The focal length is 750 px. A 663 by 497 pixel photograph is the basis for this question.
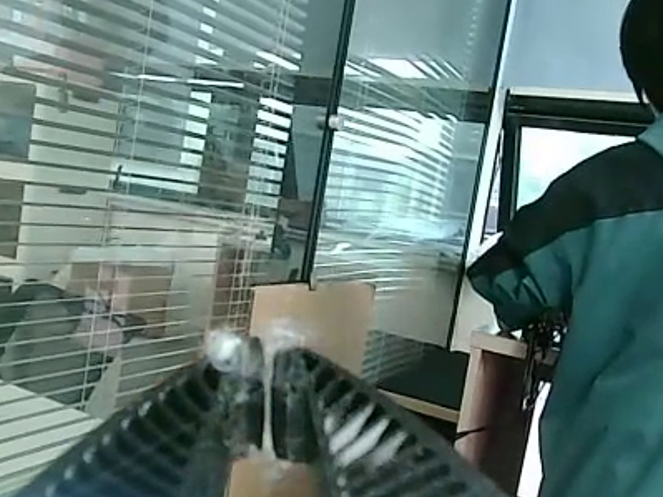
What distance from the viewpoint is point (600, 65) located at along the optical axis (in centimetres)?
184.4

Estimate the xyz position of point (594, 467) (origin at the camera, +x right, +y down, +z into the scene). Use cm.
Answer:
(31.1, 26.0, 90.0)

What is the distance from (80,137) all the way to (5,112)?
9.9 centimetres

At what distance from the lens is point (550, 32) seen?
1.893 meters

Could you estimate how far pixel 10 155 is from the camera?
79.2 cm

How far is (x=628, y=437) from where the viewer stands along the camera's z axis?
2.866 ft

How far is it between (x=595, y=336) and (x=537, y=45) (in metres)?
1.155

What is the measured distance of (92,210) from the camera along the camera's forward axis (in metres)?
0.900

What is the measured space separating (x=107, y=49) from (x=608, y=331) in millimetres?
696

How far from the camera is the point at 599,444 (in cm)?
90.3

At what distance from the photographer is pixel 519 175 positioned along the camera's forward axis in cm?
190.1

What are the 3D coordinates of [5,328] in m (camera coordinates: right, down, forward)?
(-0.365, 0.090, 0.835)

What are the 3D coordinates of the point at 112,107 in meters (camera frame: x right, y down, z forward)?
(-0.263, -0.169, 0.892)

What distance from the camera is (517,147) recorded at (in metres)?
1.894

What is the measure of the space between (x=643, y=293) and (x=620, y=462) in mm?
200

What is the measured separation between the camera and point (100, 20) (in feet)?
2.800
